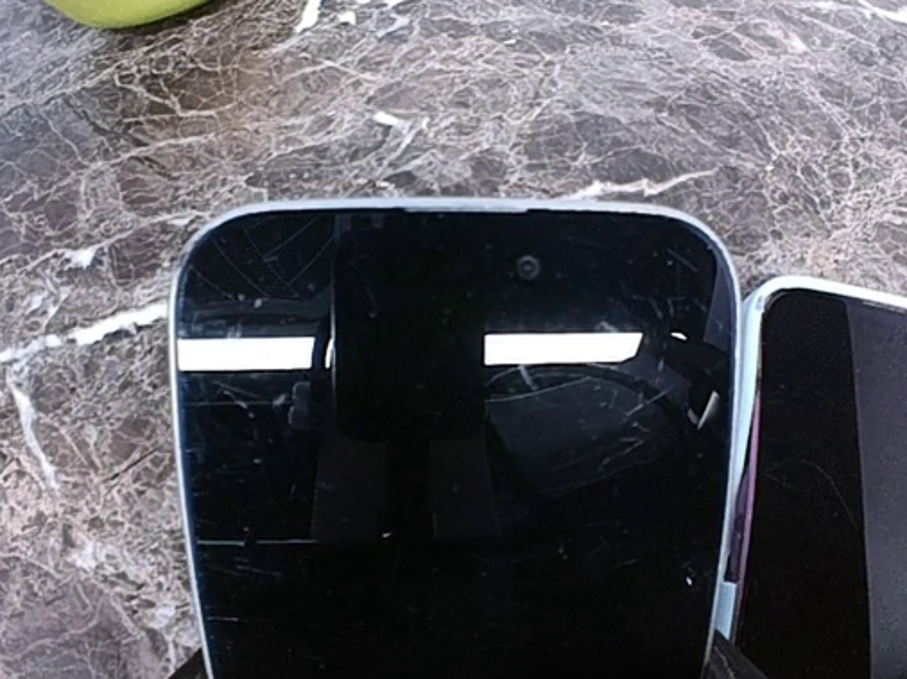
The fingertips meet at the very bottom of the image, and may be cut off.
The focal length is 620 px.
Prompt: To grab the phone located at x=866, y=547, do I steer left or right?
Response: Right.

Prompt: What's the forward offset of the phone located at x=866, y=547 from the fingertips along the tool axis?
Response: 17 mm.

